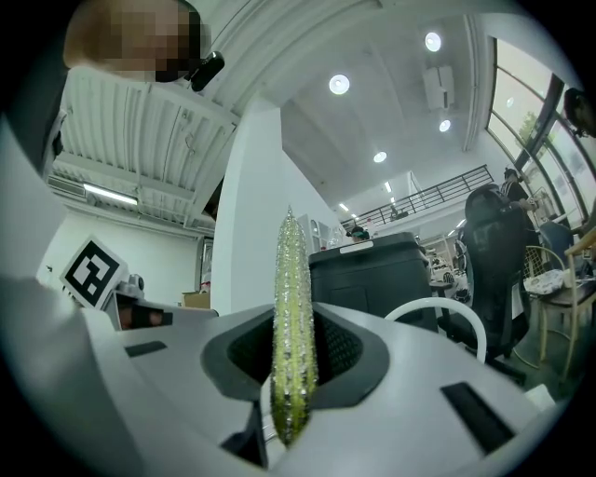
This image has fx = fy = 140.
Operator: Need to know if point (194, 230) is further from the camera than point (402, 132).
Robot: No
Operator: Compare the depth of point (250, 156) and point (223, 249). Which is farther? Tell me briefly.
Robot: Point (250, 156), I'd say.
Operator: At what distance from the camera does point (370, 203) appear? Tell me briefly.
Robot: Approximately 18.3 feet.
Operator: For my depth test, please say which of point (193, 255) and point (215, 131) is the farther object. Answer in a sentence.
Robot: Point (193, 255) sits farther back.
